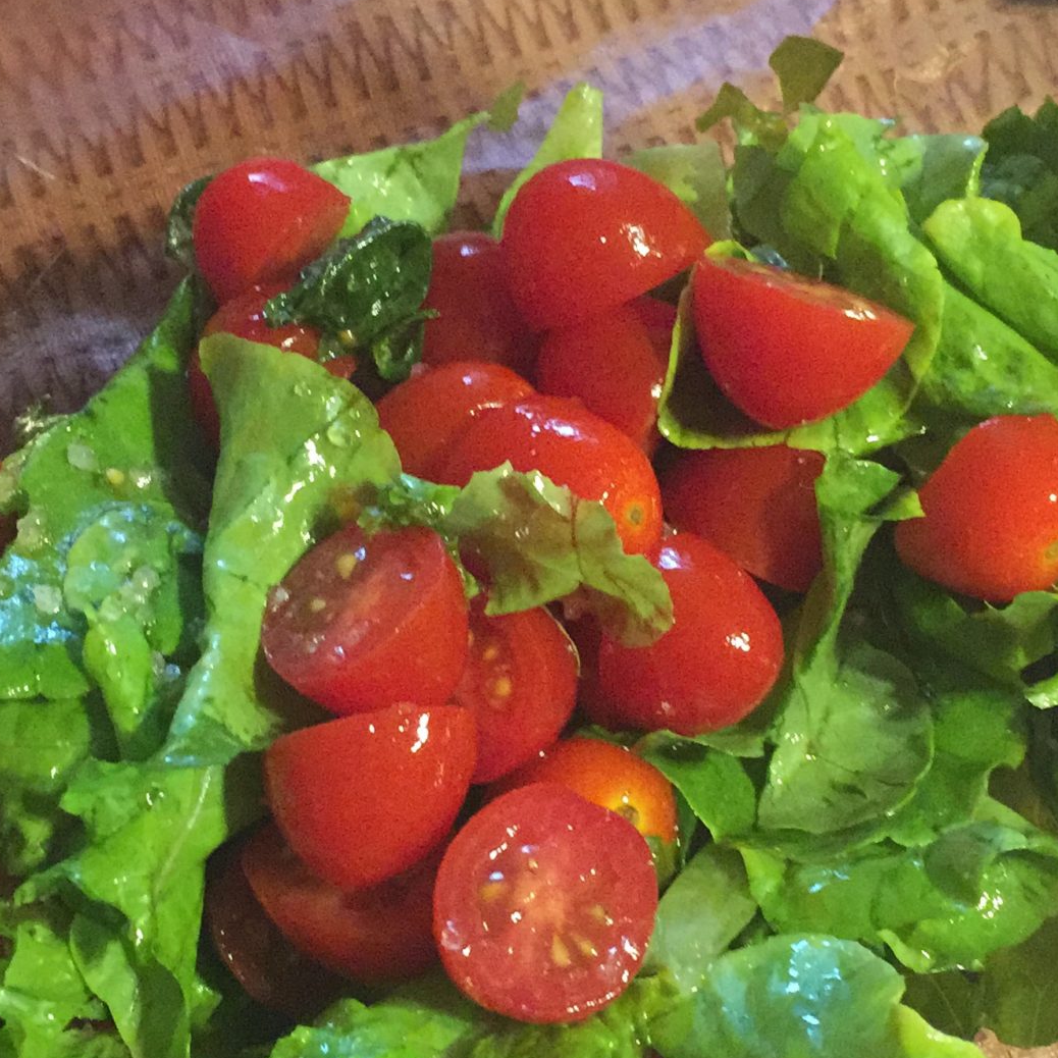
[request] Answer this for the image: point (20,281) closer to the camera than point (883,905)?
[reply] No.
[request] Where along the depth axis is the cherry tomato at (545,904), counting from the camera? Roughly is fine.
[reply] From the lens, the cherry tomato at (545,904) is about 32cm away.
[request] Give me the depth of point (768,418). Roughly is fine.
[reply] From where the picture was taken, point (768,418) is about 35cm away.
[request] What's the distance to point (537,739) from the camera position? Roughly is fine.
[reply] Point (537,739) lies at roughly 34cm from the camera.
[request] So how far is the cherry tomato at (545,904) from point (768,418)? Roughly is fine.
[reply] The 3D distance between the cherry tomato at (545,904) and point (768,418) comes to 8cm.
